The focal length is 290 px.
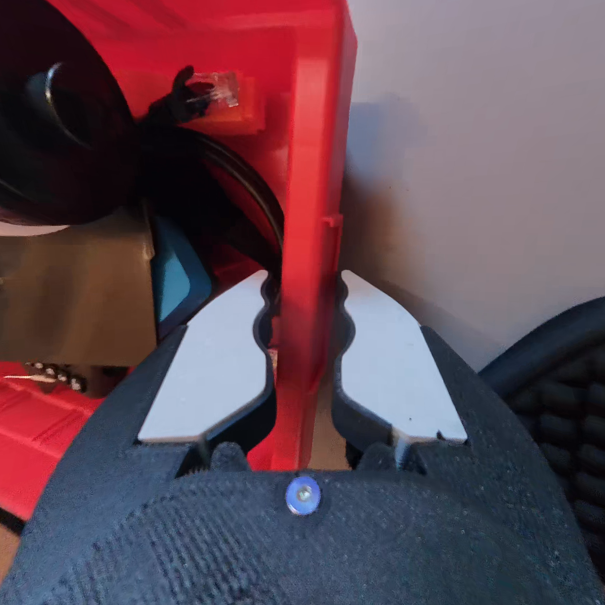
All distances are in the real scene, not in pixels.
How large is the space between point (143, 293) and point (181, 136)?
0.240ft

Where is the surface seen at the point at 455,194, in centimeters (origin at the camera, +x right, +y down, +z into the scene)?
(7.1, -5.0, 13.3)

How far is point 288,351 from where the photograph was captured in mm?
125

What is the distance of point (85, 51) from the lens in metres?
0.094

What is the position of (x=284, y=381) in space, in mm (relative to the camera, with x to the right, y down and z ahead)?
(-8, 34, 129)

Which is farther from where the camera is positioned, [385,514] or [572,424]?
[572,424]

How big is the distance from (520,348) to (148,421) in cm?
15.6

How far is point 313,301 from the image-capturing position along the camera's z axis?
0.381 ft

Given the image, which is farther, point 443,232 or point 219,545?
point 443,232

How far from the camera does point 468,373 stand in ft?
0.255

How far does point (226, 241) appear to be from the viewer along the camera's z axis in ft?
0.479

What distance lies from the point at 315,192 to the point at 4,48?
0.092 meters

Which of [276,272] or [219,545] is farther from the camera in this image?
[276,272]

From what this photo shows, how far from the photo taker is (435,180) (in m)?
0.134

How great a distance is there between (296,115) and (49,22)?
0.076m

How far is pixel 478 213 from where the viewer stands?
5.23 inches

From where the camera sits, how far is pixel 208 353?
0.084 metres

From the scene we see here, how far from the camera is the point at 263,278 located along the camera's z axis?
117 millimetres

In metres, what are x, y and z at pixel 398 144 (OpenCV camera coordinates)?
(0.045, -0.074, 0.134)

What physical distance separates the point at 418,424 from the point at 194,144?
0.459ft

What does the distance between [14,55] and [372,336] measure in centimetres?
12.6
